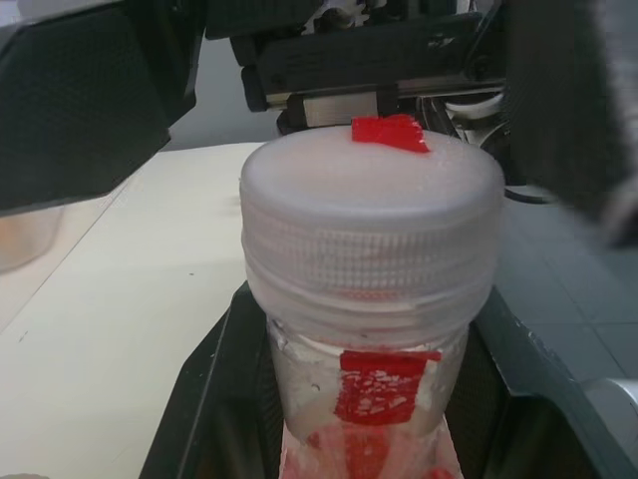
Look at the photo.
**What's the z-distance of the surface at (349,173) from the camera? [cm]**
5.7 centimetres.

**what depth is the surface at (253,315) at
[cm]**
6.7 centimetres.

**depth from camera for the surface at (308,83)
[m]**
0.098 metres.

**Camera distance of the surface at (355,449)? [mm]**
63 millimetres.

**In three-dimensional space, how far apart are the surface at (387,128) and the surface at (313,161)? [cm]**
1.4 centimetres.

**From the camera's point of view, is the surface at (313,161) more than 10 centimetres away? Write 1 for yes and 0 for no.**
0

